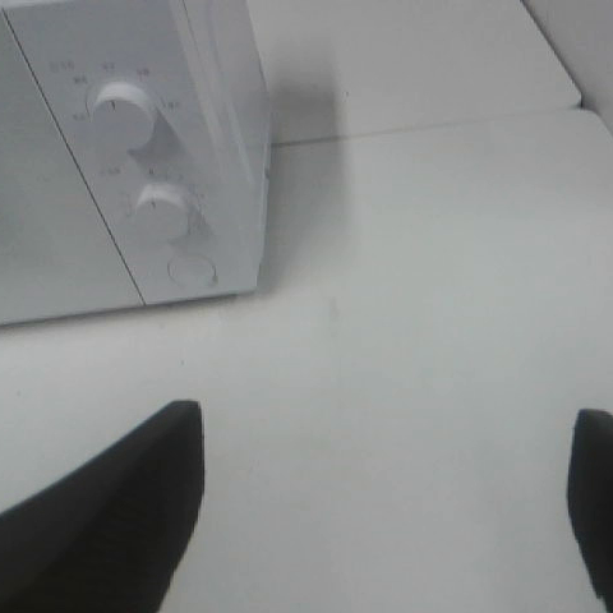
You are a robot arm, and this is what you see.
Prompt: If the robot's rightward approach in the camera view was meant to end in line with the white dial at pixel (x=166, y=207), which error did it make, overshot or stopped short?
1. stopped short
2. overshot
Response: 2. overshot

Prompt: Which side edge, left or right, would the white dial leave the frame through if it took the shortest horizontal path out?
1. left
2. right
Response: 1. left

